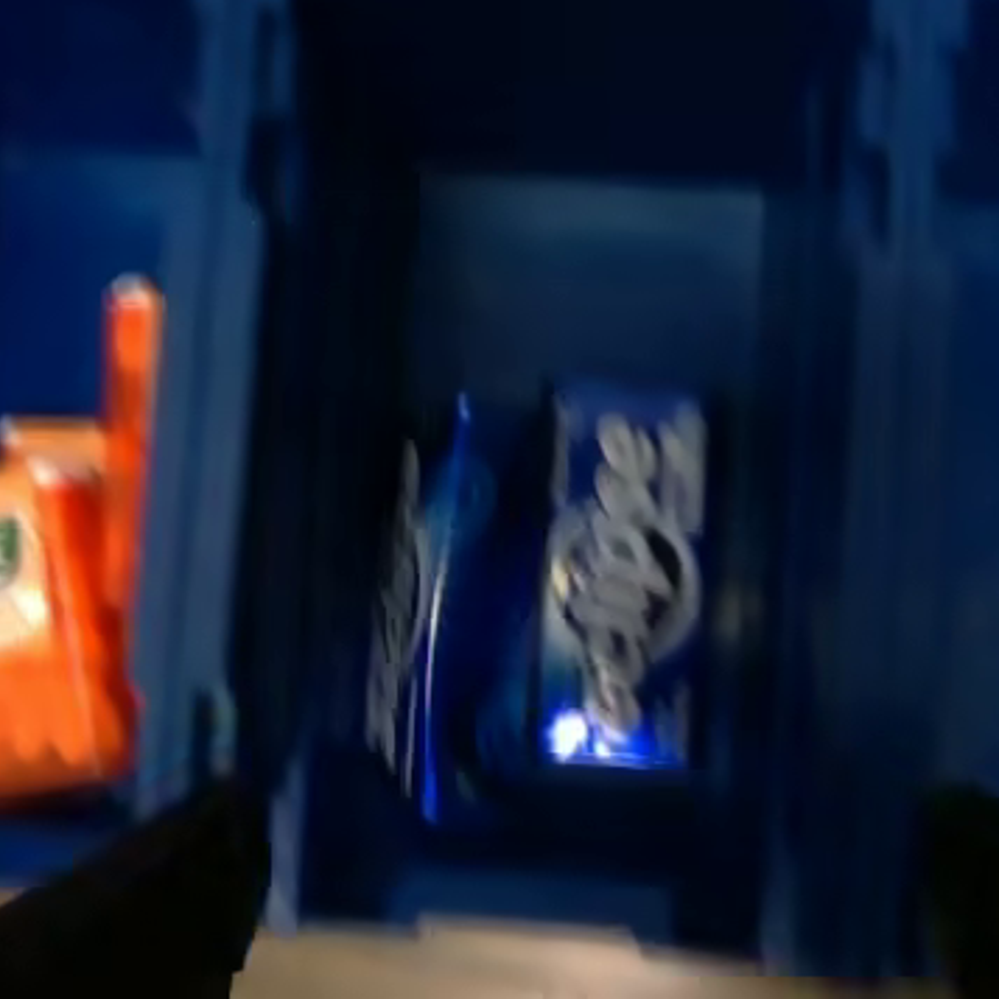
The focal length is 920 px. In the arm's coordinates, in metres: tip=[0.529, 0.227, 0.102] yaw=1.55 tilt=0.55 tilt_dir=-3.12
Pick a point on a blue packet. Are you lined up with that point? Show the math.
Blue packet: at (619, 661)
Where the gripper would land: (620, 683)
Gap right in the picture ≈ 0.000 m
Gap up in the picture ≈ 0.005 m
Picture right, in the arm's axes = (cos(yaw), sin(yaw)) = (cos(1.55), sin(1.55)) = (0.021, 1.000)
Picture up, in the arm's axes = (-sin(yaw), cos(yaw)) = (-1.000, 0.021)
Move = gap right · picture right + gap up · picture up = 0.000 · (0.021, 1.000) + 0.005 · (-1.000, 0.021) = (-0.005, 0.000) m
New position = tip + move = (0.529, 0.227) + (-0.005, 0.000) = (0.524, 0.227) m
Distance to move = √((-0.005)² + 0.000²) = 0.005 m
Lined up (within 0.02 m)? 0.005 < 0.02, so yes
